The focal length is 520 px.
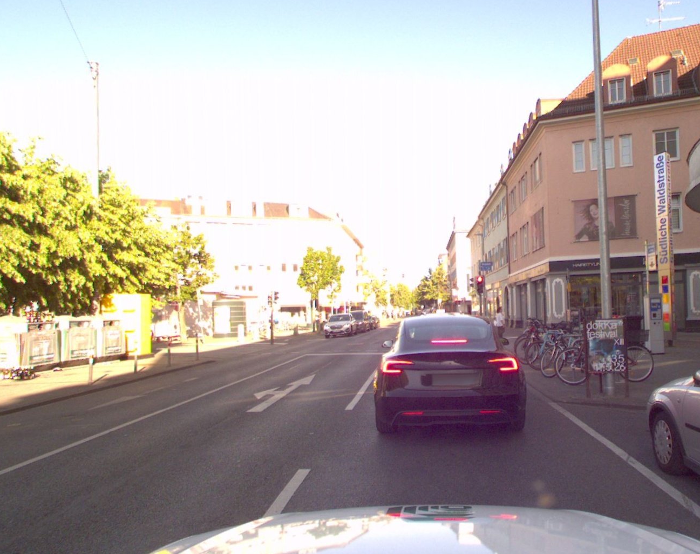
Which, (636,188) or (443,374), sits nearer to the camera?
(443,374)

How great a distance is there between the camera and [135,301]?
20901 millimetres

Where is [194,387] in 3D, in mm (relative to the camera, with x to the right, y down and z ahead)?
(-3379, 2475, 12252)

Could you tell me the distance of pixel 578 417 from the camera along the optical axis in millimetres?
6689

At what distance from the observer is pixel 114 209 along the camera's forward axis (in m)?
21.4

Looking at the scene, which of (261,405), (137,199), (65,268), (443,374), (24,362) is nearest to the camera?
(443,374)

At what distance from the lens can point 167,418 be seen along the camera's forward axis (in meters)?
8.46

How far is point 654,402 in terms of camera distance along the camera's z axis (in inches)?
177

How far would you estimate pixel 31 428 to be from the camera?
8.66m

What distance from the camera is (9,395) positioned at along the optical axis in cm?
1236

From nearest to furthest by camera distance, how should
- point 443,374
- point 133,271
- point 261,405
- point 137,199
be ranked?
1. point 443,374
2. point 261,405
3. point 133,271
4. point 137,199

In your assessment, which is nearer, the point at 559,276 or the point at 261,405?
the point at 261,405

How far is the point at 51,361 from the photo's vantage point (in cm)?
1655

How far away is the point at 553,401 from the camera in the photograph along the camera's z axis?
7783 mm

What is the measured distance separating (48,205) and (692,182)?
1792 cm

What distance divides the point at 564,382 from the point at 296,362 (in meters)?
9.33

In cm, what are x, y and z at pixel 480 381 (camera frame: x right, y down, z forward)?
(148, 115, 559)

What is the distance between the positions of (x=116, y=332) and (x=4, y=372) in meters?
4.23

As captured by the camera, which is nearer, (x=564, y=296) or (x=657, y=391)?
(x=657, y=391)

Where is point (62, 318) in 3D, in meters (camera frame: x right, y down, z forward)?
(-8.65, 1.33, 17.55)

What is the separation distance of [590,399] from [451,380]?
354 cm

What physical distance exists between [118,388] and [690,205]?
14286 mm

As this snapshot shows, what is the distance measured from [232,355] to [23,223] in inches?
337
